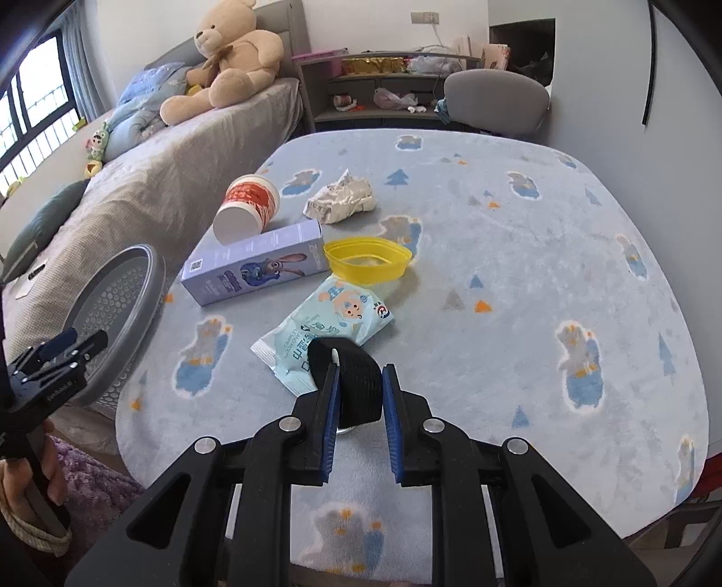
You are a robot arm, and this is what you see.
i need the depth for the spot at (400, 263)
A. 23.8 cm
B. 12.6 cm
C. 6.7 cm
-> A. 23.8 cm
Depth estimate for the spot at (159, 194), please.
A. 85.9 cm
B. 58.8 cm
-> B. 58.8 cm
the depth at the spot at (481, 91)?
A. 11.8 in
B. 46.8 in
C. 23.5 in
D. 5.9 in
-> C. 23.5 in
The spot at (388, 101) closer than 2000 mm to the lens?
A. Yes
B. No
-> A. Yes
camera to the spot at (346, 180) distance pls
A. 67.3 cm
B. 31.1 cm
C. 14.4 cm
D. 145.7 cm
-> B. 31.1 cm
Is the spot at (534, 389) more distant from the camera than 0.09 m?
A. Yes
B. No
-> A. Yes
